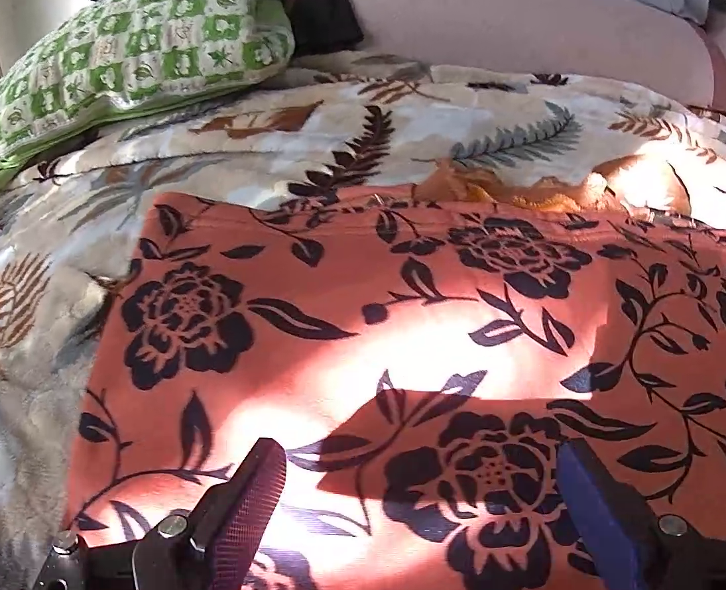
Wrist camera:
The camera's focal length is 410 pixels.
From the lens, the surface at (77, 406) is about 17.2 cm away.
As far as I can tell, the pink bolster located at (518, 24) is 46.5 cm from the camera.
The real-world distance between the pink bolster located at (518, 24) and the green checked pillow located at (132, 64) is approximately 50.9 cm.
Measured from the camera, the surface at (126, 428) is 14.3 cm away.
Comparing how far the green checked pillow located at (132, 64) and the surface at (673, 436) are from the camera, the farther is the green checked pillow located at (132, 64).
Relative to the camera, the surface at (629, 443) sits at a depth of 12.4 cm.
Seen from the camera, the surface at (575, 128) lies at a depth of 39.0 cm.
The actual distance between the surface at (183, 294) and the surface at (77, 406) is close to 8.7 cm.
